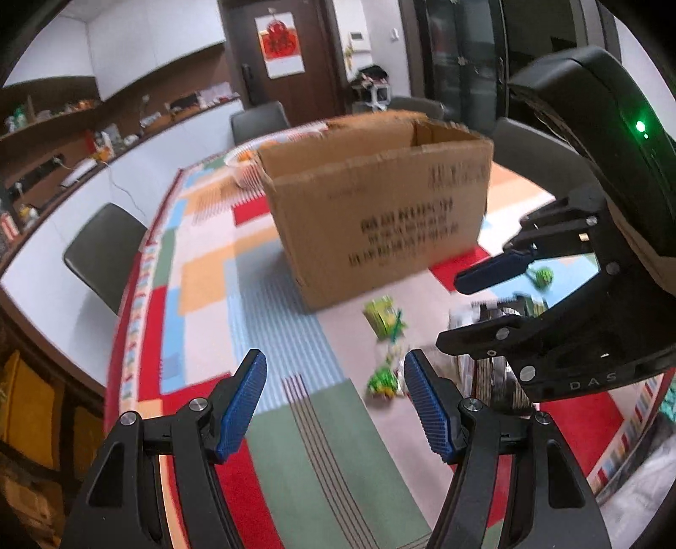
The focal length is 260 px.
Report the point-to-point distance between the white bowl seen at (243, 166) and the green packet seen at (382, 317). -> 462 mm
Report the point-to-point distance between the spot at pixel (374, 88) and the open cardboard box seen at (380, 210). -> 2190 mm
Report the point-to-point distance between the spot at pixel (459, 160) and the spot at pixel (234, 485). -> 357 mm
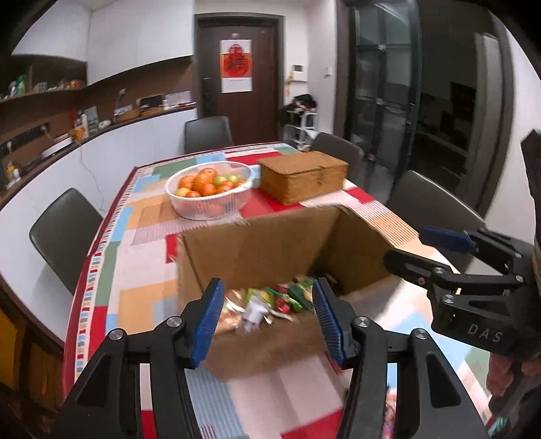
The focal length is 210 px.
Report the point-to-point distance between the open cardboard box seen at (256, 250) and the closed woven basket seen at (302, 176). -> 325 mm
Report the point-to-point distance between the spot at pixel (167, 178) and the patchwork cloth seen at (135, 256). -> 471 mm
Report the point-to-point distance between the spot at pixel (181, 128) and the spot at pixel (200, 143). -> 359 mm
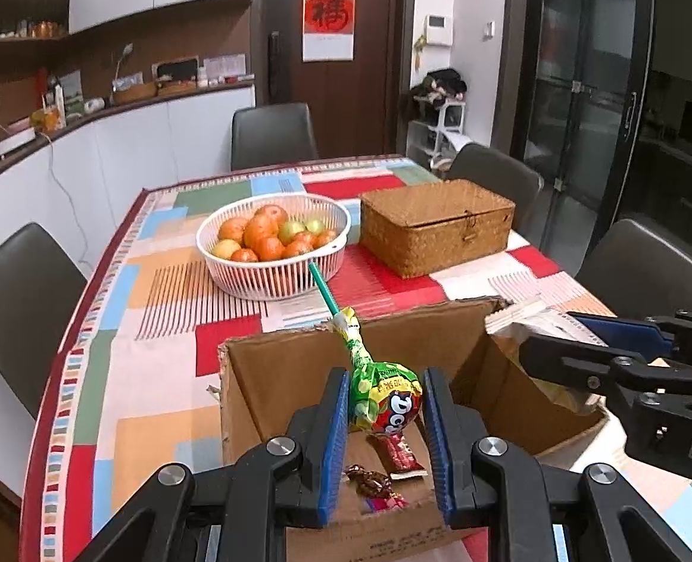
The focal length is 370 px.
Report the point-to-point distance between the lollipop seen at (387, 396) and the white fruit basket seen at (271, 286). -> 433 mm
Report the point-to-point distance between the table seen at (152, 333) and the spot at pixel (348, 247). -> 371 mm
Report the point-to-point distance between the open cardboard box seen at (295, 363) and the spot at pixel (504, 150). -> 1951 mm
